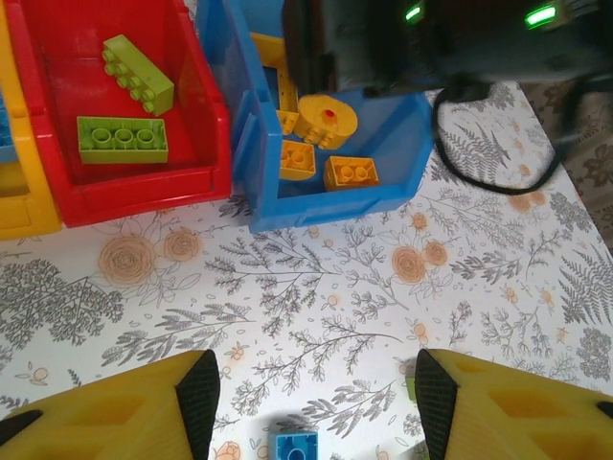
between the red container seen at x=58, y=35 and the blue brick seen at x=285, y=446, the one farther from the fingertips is the red container.
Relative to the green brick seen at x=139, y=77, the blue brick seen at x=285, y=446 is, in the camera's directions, 12.6 cm to the right, 28.1 cm down and 4.9 cm back.
